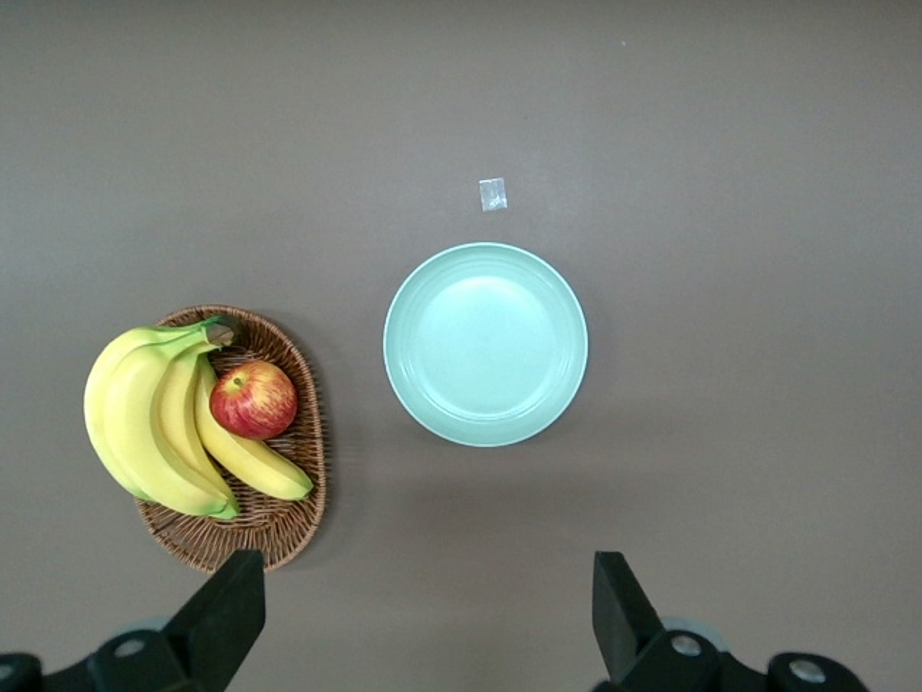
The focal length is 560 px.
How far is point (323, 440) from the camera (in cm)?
58.3
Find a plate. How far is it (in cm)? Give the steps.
Location: (484, 327)
Edge pixels: (383, 344), (587, 344)
Size in pixels = 587 - 383 = 204 px
Real size ≈ 19.6 cm
Depth = focal length · real size / size in pixels = 560 · 19.6 / 204 = 53.8 cm
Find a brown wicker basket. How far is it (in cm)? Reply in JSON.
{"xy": [280, 526], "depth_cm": 58.5}
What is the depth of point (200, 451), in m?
0.540
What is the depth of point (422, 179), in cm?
54.9
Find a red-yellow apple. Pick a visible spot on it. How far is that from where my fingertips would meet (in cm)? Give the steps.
Where the fingertips would meet: at (430, 563), depth ≈ 16.4 cm
Red-yellow apple: at (254, 397), depth ≈ 51.1 cm
Ahead = object depth - fingertip depth = 51.1 - 16.4 = 34.7 cm
Right of the fingertips ≈ -18.3 cm
Down from the fingertips ≈ -2.1 cm
Distance = √(ahead² + right² + down²) = √(34.7² + (-18.3)² + (-2.1)²) = 39.3 cm
